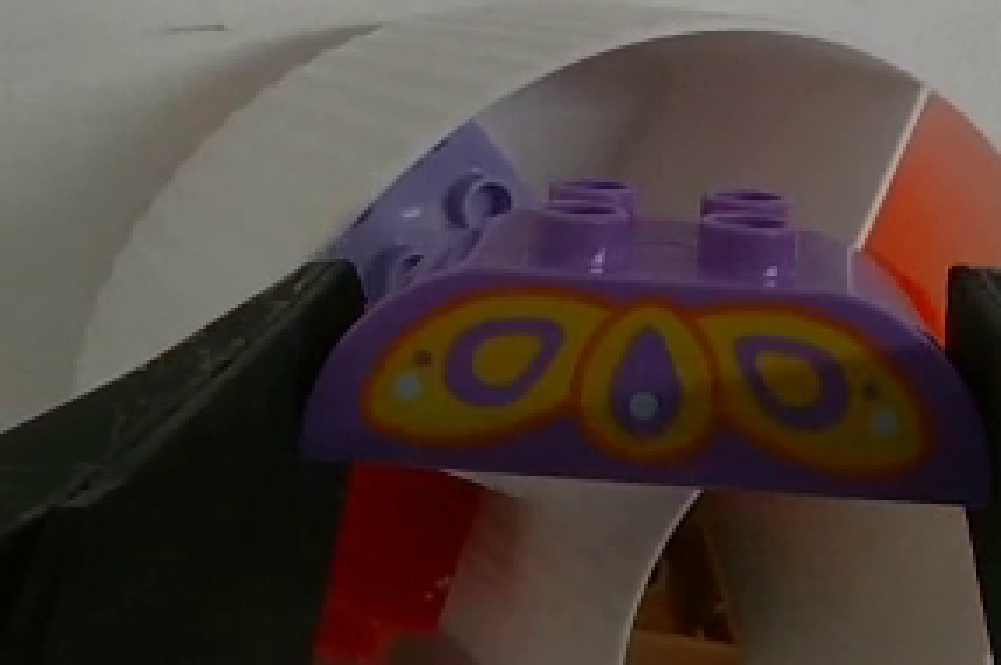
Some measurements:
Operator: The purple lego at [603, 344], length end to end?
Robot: Best guess, 5.0 cm.
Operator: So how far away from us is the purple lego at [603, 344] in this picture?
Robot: About 11.9 cm from the camera.
